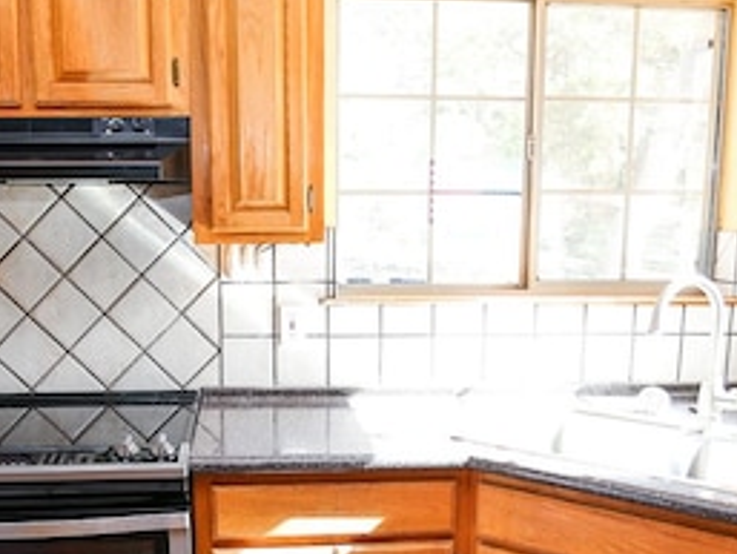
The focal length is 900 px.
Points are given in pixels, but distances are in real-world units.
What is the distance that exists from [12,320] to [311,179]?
0.95m

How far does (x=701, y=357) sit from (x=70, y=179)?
5.96ft

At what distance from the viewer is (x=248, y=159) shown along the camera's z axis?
224 centimetres

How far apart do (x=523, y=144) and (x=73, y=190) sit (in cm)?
127

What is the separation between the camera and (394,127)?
2648mm

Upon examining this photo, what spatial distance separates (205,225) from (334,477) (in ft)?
2.34

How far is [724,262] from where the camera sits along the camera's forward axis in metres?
2.68

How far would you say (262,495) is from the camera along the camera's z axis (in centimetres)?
200

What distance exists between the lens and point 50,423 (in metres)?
2.27

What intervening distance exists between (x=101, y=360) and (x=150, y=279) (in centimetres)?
27

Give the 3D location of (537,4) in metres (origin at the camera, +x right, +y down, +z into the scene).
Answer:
(0.46, -0.74, 2.64)

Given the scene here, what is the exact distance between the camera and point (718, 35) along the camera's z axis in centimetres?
271

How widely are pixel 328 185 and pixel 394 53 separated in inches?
16.4

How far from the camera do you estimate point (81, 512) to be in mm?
1921

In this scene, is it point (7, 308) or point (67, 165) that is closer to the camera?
point (67, 165)

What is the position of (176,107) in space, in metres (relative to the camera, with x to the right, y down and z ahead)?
(-0.46, -0.39, 2.21)

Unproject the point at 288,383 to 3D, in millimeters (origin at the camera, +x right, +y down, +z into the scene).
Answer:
(-233, 310, 2570)

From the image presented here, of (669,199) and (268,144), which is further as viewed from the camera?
(669,199)

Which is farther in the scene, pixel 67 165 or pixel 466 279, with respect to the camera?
pixel 466 279

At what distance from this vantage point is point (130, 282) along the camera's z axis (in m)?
2.51

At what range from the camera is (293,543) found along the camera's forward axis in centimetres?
201
